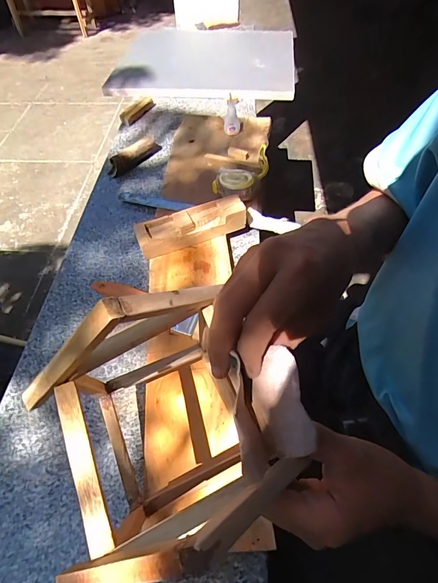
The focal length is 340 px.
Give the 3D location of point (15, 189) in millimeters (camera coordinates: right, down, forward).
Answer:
(-1263, -633, 2102)

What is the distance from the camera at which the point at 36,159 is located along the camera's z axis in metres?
2.312

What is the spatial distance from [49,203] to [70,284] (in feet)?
5.837

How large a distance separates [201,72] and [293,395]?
113.7 cm

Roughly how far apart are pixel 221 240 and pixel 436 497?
37.6cm

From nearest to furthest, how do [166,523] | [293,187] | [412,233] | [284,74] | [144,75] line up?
[166,523]
[412,233]
[144,75]
[284,74]
[293,187]

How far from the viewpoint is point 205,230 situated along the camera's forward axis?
1.605 ft

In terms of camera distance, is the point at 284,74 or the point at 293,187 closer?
the point at 284,74

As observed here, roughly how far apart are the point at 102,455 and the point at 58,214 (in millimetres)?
1864

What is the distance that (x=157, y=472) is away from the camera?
32.3 centimetres

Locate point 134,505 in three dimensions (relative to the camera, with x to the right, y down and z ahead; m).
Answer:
(-0.073, 0.185, 0.294)

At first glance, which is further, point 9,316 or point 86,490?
point 9,316

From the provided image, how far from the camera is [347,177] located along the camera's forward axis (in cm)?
159.6

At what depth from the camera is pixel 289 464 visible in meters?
0.192

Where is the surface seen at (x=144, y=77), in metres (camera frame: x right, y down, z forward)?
(-0.185, -0.536, 0.847)

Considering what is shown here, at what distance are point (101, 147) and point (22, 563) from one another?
246.9 centimetres

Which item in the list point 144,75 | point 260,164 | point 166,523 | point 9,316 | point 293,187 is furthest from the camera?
point 293,187

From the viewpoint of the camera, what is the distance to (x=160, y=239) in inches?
18.51

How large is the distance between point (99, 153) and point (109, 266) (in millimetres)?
2085

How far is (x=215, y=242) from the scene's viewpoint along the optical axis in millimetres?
500

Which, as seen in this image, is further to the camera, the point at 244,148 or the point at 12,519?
the point at 244,148

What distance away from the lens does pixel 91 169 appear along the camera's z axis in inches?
85.86

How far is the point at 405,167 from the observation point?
11.87 inches
